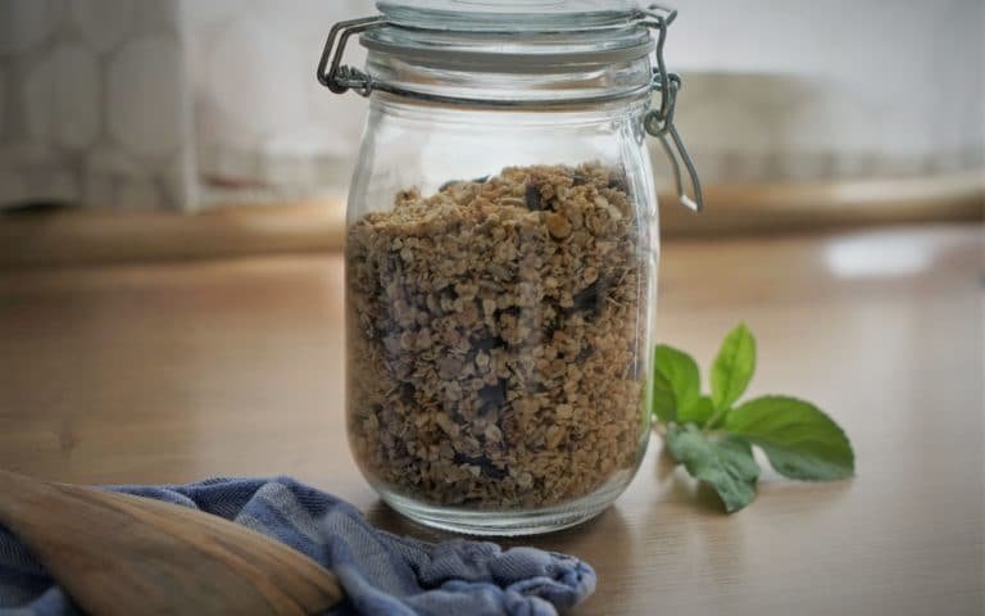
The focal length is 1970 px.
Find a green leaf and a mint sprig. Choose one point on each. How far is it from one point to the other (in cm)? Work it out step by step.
Green leaf: at (794, 438), depth ≈ 70.2 cm
Mint sprig: at (741, 424), depth ≈ 71.0 cm
Gap across the image ≈ 1.8 cm
Depth gap = 71.0 - 70.2 = 0.8 cm
Distance = √(gap across the image² + depth gap²) = √(1.8² + 0.8²) = 2.0 cm
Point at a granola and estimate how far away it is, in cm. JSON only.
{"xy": [498, 338], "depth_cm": 61.5}
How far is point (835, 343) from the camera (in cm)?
84.4
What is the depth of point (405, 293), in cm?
62.0
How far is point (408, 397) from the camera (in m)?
0.629
